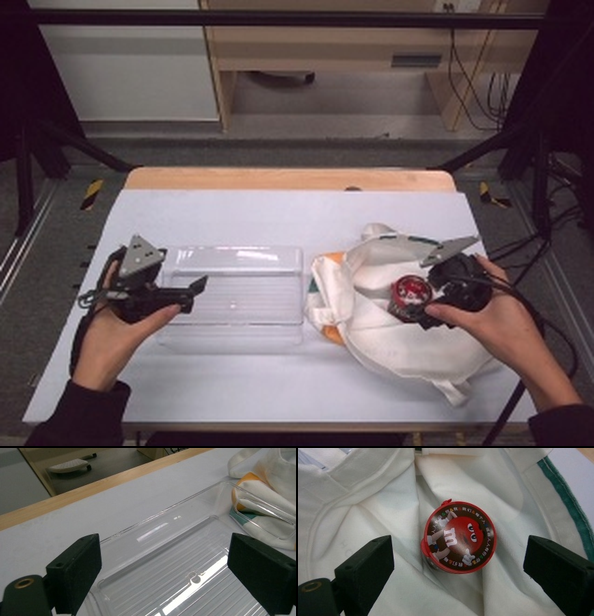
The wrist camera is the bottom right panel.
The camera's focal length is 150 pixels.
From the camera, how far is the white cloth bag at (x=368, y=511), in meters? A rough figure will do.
About 0.18 meters from the camera.

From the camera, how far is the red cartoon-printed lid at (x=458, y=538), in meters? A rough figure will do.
About 0.13 meters from the camera.

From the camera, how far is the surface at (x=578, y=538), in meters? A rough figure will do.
About 0.14 meters from the camera.

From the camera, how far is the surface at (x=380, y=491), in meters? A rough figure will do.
About 0.17 meters from the camera.

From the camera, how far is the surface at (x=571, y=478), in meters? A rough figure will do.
About 0.26 meters from the camera.

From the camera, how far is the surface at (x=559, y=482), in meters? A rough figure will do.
About 0.13 meters from the camera.

